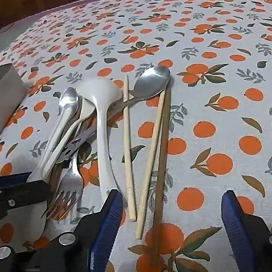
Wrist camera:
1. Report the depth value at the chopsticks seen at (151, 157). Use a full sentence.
From the viewpoint of this photo, the chopsticks seen at (151, 157) is 199 mm away.
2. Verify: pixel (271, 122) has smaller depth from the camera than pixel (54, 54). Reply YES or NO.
YES
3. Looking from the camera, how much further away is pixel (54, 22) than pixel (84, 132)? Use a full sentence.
The distance from the camera to pixel (54, 22) exceeds that to pixel (84, 132) by 376 mm.
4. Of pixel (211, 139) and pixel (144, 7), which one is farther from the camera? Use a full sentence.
Between pixel (144, 7) and pixel (211, 139), the one lying at greater depth is pixel (144, 7).
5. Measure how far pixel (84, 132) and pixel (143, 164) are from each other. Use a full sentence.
The segment joining pixel (84, 132) and pixel (143, 164) has a length of 74 mm.
